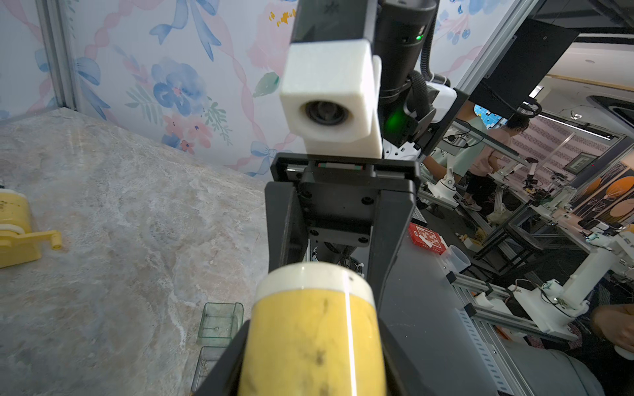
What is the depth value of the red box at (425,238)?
~85.1 cm.
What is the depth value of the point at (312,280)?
~7.4 cm.
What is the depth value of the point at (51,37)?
~53.6 cm.
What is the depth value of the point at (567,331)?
~72.5 cm.
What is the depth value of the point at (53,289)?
~31.4 cm.
